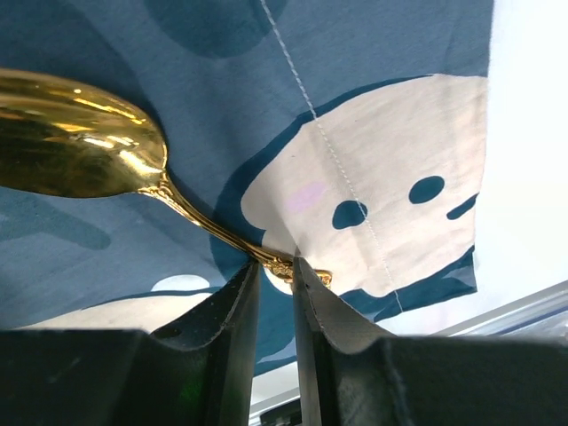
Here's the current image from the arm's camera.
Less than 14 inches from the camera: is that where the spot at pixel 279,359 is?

yes

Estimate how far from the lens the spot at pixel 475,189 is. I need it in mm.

Roughly 139 millimetres from the viewpoint.

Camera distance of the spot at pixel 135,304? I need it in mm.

Looks like 138 millimetres.

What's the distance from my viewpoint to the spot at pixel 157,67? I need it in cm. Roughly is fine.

The depth is 7 centimetres.

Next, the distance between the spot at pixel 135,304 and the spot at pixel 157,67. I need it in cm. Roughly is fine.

Somewhere around 10 centimetres.

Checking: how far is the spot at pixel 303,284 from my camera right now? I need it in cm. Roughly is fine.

Around 11 centimetres.

